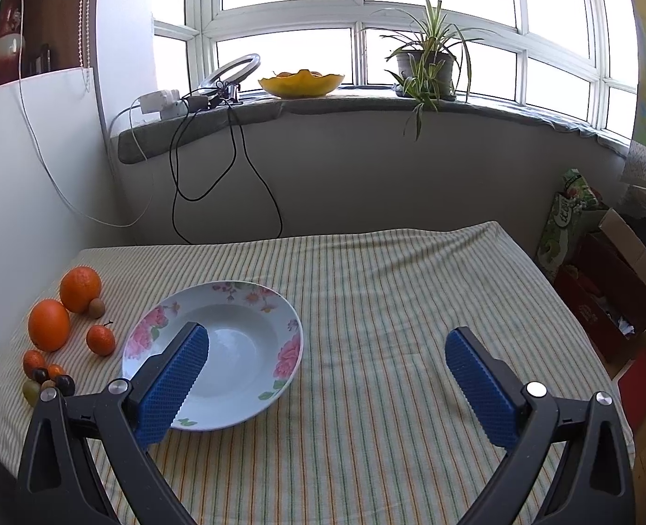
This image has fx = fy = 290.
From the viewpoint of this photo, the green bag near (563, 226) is 21.8 in away.
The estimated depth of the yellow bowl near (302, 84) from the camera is 18.8 in.
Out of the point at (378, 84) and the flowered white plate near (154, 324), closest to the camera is the flowered white plate near (154, 324).
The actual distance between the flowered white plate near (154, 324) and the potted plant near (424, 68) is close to 21.9 in.
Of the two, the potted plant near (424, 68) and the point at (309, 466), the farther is the potted plant near (424, 68).
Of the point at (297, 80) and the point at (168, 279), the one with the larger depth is the point at (297, 80).
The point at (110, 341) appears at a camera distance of 9.6 in.
